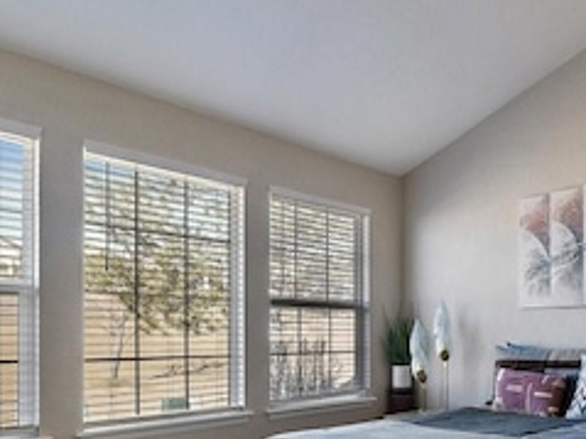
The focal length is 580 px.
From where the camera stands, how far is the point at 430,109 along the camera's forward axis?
13.1ft

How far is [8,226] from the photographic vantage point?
10.8 ft

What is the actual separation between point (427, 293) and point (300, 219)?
111 centimetres

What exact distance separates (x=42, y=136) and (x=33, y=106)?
137mm

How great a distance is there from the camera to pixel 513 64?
3697mm

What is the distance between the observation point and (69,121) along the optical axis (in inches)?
137

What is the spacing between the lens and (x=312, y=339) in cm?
420

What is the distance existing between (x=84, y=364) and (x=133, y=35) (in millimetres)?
1637

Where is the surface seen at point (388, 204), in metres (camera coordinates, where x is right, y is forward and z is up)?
(0.80, 4.70, 0.11)

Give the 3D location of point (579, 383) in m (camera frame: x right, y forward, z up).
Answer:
(1.57, 2.81, -0.88)

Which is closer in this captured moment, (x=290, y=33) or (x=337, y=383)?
(x=290, y=33)

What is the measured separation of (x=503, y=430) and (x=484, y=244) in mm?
1804

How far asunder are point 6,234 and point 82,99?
2.57ft

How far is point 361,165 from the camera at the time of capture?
4.59 meters

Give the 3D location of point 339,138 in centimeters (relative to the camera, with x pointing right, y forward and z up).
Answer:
(38, 423, 53)

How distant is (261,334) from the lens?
390cm

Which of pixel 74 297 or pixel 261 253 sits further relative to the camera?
pixel 261 253

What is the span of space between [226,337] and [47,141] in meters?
1.38

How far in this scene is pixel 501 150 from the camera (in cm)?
404

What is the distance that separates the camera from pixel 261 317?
3.92 meters
